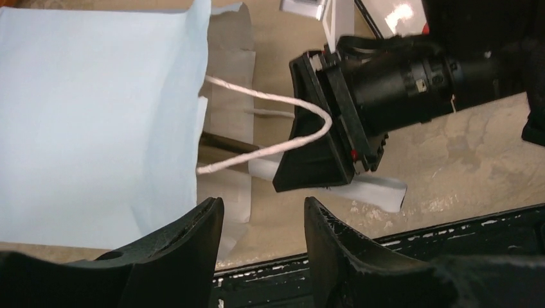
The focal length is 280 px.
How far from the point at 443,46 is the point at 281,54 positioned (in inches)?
8.27

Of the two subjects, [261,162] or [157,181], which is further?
[261,162]

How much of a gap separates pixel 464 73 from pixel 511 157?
0.232m

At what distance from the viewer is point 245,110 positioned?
1.110ft

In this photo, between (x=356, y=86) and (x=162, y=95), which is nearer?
(x=356, y=86)

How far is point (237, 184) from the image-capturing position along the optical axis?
0.340m

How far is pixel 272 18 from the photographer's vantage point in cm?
33.4

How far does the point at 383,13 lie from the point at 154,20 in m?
0.249

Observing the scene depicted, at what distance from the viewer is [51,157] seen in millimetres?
235

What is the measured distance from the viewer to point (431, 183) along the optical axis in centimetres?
32.4

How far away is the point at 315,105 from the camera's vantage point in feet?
0.649

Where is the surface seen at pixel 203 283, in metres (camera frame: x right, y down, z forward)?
(-0.028, 0.049, 0.107)

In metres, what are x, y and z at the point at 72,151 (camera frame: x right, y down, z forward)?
(-0.173, -0.005, 0.233)

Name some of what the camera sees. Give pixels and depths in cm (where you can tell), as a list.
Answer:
- loose white paper strip (379,189): 22.7 cm
- white cord handle (283,99)

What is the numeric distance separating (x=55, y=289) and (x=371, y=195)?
0.223 meters

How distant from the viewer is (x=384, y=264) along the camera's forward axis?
0.063 metres

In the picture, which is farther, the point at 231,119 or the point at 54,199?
the point at 231,119

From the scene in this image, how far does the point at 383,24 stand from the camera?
1.047 feet
